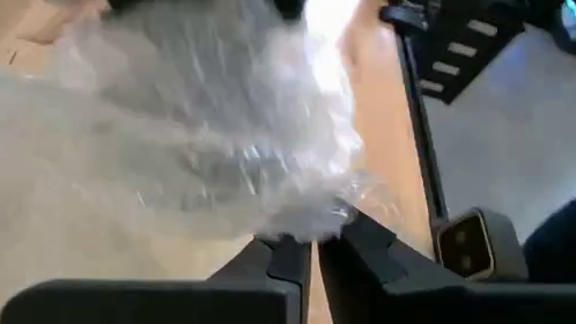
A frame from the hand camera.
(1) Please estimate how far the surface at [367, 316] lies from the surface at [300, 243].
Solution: approx. 23 millimeters
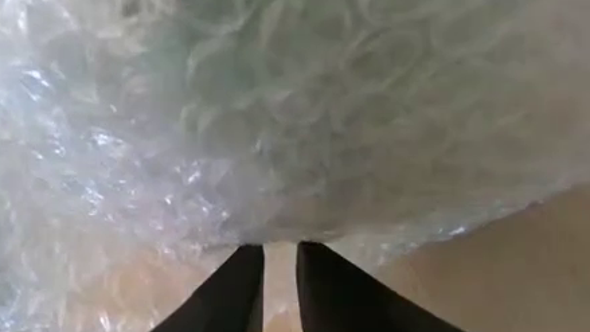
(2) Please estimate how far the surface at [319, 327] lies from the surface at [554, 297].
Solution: approx. 58 millimeters
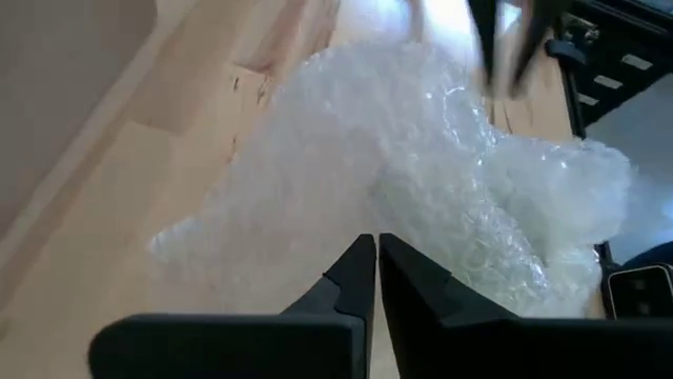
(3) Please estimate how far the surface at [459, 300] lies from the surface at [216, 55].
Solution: approx. 310 millimeters
